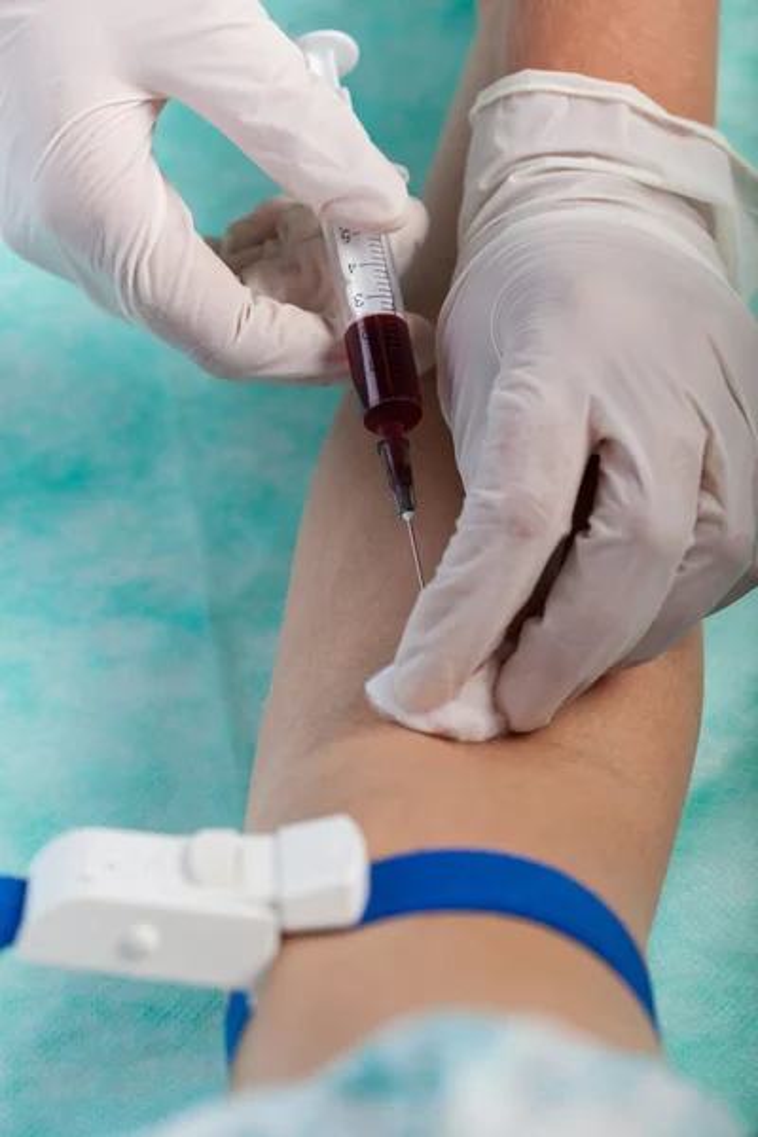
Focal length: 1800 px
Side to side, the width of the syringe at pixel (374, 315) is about 1.3cm.
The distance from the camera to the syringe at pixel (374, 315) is 40.3cm.
